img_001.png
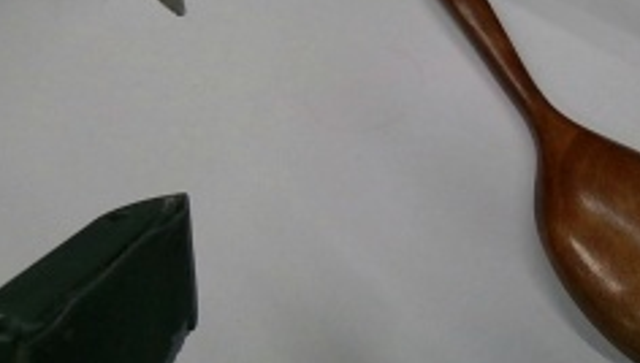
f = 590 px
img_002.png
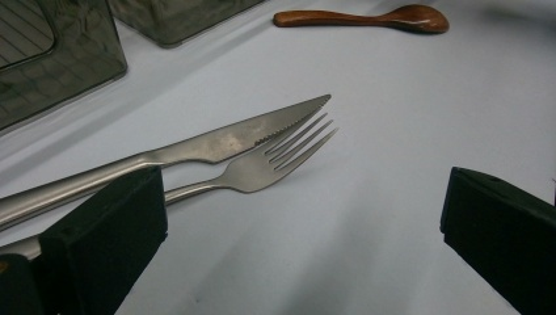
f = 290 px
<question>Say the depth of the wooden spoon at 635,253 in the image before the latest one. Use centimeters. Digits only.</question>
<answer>12.4</answer>
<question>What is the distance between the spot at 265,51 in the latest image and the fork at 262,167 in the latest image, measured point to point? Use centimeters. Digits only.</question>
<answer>11.2</answer>
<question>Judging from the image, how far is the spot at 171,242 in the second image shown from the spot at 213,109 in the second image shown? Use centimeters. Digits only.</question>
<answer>8.8</answer>
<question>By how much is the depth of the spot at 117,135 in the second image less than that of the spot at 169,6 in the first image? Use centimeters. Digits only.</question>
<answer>8.4</answer>
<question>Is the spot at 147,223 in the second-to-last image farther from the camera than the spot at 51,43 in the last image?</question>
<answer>No.</answer>
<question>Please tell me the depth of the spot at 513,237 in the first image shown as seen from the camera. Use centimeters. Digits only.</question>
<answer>14.7</answer>
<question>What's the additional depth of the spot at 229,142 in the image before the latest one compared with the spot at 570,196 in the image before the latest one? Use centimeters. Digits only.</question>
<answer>5.5</answer>
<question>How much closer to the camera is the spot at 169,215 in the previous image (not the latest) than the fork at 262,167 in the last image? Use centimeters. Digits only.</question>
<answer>8.4</answer>
